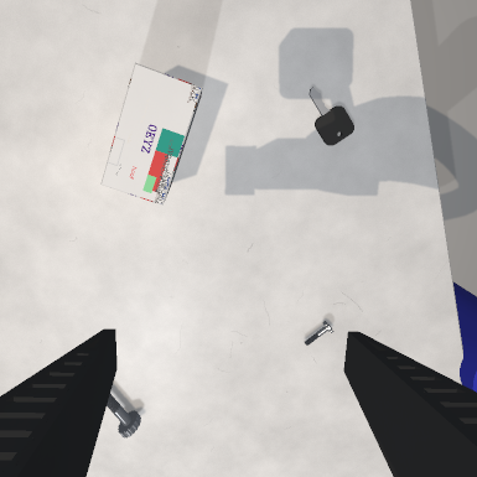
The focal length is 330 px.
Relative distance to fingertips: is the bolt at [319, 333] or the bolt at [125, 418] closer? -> The bolt at [319, 333]
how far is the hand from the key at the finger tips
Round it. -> About 23 cm
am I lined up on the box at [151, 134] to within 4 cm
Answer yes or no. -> No
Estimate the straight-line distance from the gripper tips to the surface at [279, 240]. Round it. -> About 21 cm
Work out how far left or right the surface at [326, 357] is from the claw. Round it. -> Right: 12 cm
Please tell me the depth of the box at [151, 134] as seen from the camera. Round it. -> About 20 cm
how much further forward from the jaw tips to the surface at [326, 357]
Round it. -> About 20 cm
